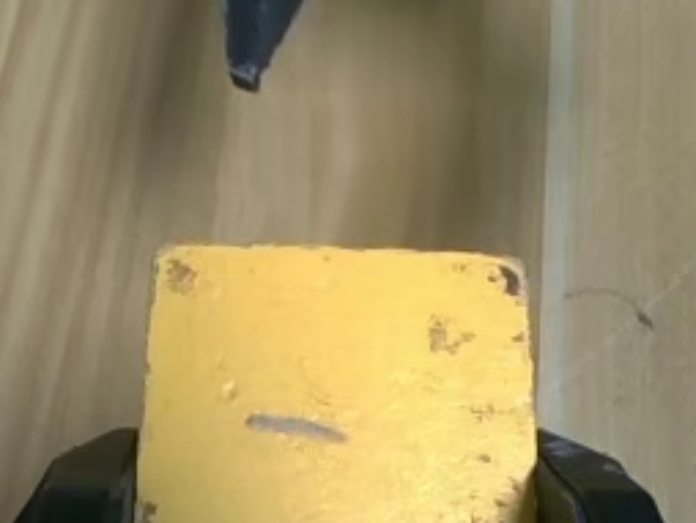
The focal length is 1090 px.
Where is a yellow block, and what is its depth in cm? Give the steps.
Position in the image: (341, 450)
Endpoints: (140, 439), (532, 447)
Span in pixels = √((532 - 140)² + (447 - 439)²) = 392 px
Real span ≈ 4.1 cm
Distance from the camera = focal length · real span / span in pixels = 1090 · 4.1 / 392 = 11.4 cm
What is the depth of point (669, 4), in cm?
29.3
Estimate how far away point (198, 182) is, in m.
0.263
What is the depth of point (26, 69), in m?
0.270
